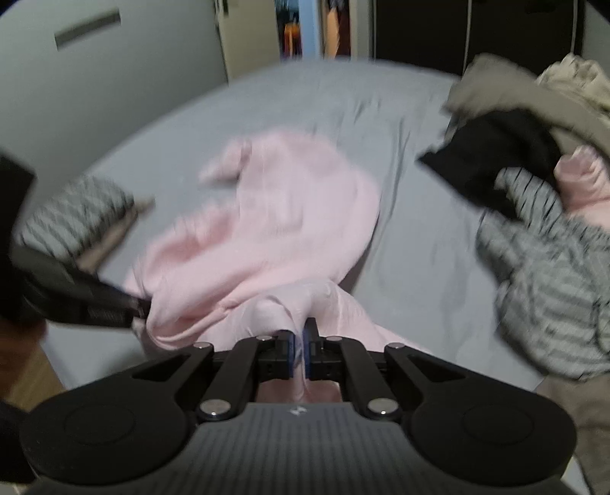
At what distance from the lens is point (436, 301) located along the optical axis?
317 mm

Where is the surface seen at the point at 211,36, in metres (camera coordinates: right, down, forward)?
(-0.667, -1.631, 1.560)

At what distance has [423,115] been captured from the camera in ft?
2.338

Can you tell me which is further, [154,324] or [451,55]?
[451,55]

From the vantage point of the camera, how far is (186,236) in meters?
0.291

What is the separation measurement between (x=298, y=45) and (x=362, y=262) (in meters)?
3.964

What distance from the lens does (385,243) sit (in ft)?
1.259

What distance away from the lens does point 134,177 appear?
574mm

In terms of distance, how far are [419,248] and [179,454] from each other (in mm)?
385

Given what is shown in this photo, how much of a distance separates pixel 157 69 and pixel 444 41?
2117 millimetres

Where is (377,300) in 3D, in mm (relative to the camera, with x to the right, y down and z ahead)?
(88, 50, 325)

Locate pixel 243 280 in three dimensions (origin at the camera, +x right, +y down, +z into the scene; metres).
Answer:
(-0.049, 0.019, 0.238)

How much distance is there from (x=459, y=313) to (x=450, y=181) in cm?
26.7

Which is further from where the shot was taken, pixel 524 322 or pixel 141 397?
pixel 524 322

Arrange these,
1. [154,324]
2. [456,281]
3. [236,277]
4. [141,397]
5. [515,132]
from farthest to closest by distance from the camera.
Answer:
[515,132], [456,281], [236,277], [154,324], [141,397]

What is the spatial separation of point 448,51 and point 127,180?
2376 mm

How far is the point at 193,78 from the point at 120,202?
1757 mm

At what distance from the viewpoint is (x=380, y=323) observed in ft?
1.002

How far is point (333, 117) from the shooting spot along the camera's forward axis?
2.277 feet

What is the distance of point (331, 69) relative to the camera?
1.156m

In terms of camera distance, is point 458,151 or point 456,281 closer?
point 456,281

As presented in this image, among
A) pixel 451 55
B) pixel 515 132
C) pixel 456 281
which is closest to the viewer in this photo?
pixel 456 281

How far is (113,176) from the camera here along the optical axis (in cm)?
60.4
